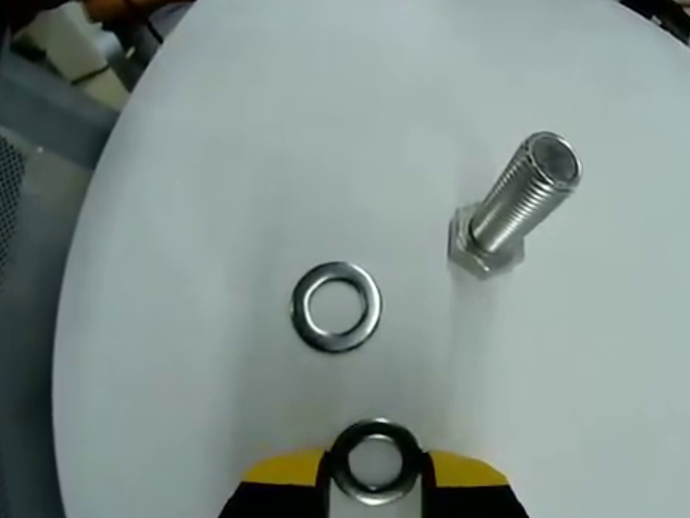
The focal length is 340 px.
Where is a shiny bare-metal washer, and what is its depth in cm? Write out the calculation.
Pixel: (324, 340)
Edges: (336, 262), (336, 353)
Span in pixels = 353 - 262 = 91 px
Real span ~ 3.6 cm
Depth = focal length * real span / span in pixels = 340 * 3.6 / 91 = 13.5 cm
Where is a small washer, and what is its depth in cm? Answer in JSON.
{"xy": [370, 494], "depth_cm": 11.9}
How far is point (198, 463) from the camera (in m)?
0.123
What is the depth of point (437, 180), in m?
0.142
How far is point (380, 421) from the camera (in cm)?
12.5
